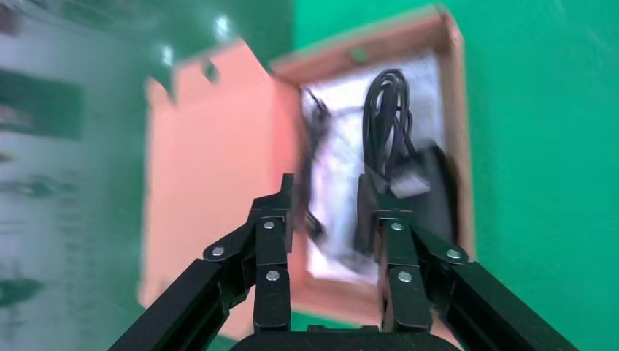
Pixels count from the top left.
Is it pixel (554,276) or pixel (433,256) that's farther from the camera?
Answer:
pixel (554,276)
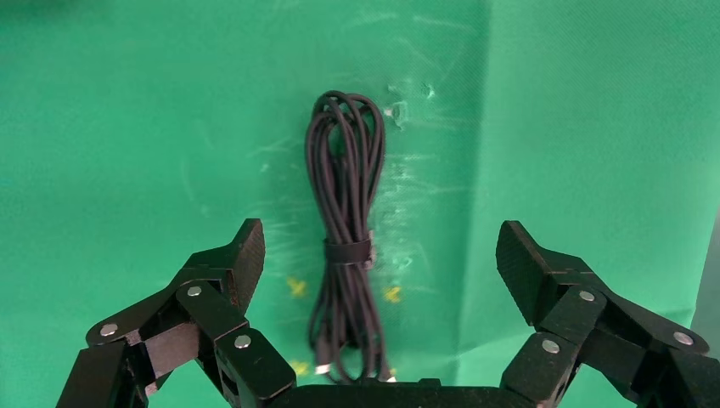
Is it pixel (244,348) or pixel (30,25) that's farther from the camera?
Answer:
pixel (30,25)
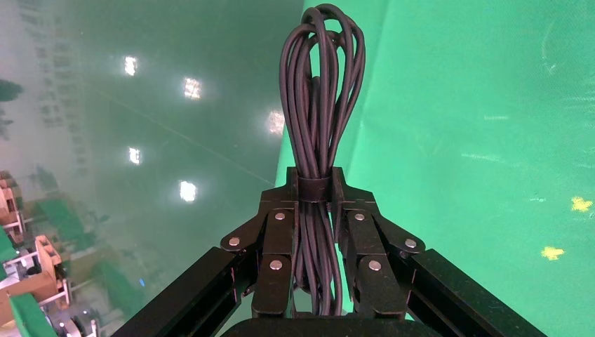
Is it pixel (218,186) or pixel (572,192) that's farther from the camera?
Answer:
pixel (218,186)
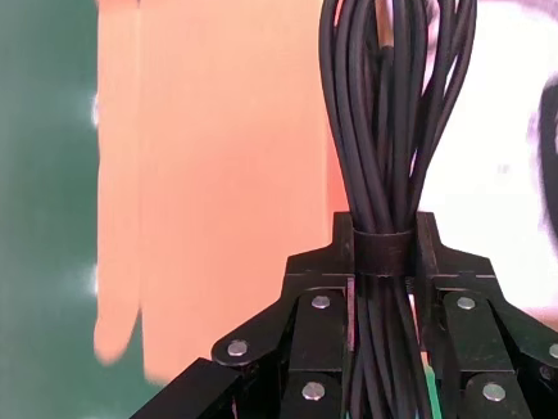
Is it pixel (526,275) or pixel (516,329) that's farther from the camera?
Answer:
pixel (526,275)
